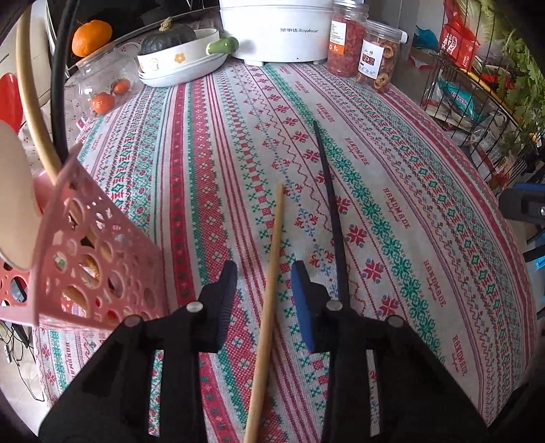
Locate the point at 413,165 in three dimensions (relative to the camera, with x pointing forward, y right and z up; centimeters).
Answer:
(17.2, 15.6, 5.1)

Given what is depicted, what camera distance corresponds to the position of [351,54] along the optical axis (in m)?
0.237

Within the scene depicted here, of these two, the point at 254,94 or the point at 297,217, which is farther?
the point at 254,94

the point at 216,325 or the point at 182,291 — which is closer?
the point at 216,325

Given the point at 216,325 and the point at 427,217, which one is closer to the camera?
the point at 216,325

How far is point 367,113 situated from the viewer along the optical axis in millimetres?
219

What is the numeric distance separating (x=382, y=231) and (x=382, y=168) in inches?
2.68

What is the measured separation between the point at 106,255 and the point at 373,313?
152 mm

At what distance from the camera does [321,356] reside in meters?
0.099

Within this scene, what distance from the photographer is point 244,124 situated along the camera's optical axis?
208 mm

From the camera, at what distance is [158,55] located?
214 millimetres

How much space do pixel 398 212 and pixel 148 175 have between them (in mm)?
225

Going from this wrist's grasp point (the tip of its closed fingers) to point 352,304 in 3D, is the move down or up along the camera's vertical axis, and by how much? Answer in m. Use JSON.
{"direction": "down", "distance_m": 0.021}

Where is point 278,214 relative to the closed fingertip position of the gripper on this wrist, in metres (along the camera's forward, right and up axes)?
(0.017, 0.011, 0.035)

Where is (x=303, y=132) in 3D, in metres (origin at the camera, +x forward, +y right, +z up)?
(0.199, 0.041, 0.084)

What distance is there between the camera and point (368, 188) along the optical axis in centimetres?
15.9

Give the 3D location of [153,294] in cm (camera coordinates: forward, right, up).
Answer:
(10.8, -6.7, -4.9)

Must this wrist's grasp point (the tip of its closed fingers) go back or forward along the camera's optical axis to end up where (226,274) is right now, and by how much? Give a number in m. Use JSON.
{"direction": "back", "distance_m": 0.027}

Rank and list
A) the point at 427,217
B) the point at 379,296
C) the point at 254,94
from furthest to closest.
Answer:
1. the point at 254,94
2. the point at 427,217
3. the point at 379,296

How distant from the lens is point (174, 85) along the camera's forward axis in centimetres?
27.5

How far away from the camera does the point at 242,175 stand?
6.77 inches

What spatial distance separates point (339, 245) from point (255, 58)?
331 millimetres

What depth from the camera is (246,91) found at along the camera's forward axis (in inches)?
9.84

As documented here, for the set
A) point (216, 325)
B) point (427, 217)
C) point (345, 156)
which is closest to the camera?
point (216, 325)

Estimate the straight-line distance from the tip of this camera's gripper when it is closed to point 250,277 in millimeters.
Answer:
9

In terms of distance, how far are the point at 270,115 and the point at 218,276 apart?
178 mm

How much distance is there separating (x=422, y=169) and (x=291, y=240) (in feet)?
0.539
